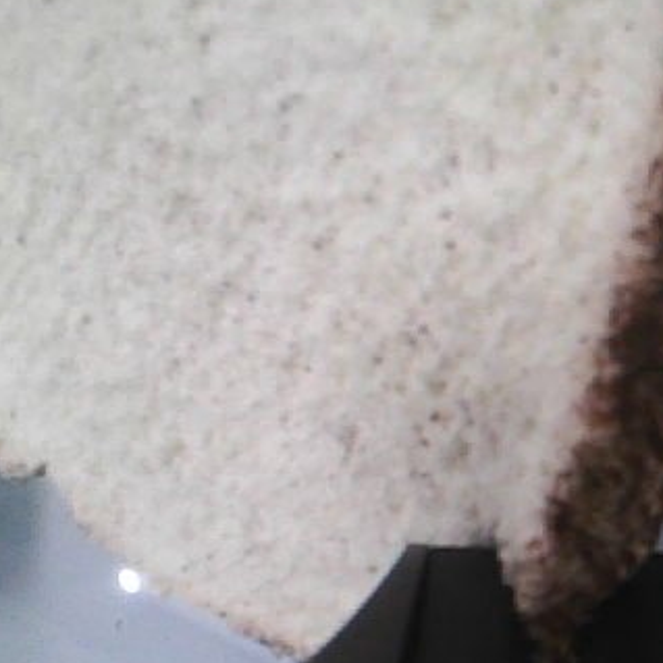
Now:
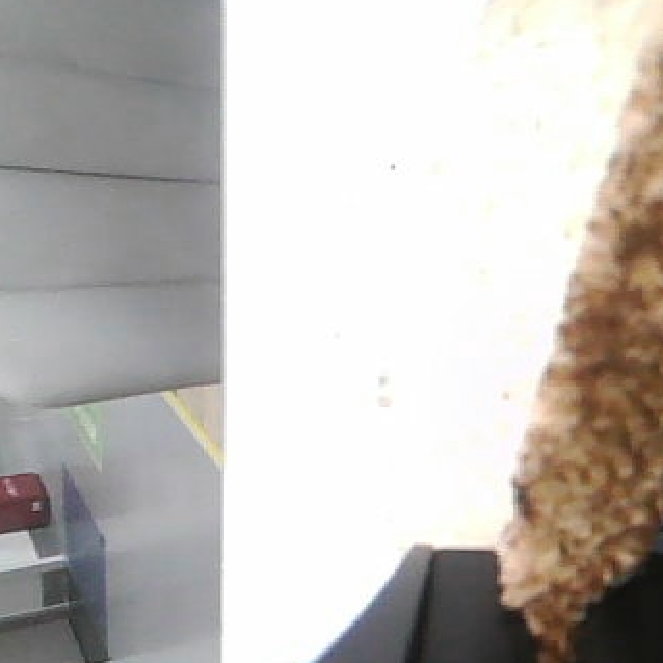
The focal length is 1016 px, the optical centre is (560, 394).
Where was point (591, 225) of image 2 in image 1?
moved
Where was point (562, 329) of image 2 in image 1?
moved
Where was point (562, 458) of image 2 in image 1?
moved
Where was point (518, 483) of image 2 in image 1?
moved
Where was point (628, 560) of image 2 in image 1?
moved
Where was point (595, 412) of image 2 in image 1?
moved
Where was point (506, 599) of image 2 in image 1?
moved
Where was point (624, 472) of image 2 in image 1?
moved
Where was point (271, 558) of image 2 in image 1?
out of view
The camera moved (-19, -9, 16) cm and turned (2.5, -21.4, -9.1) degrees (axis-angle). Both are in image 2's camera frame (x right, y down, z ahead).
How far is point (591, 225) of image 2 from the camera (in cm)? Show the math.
Same point in image 1: it moved, so can't triangulate
Depth by eye ≈ 9.7 cm
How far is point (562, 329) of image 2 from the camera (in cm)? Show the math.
Same point in image 1: it moved, so can't triangulate
Depth by eye ≈ 9.7 cm
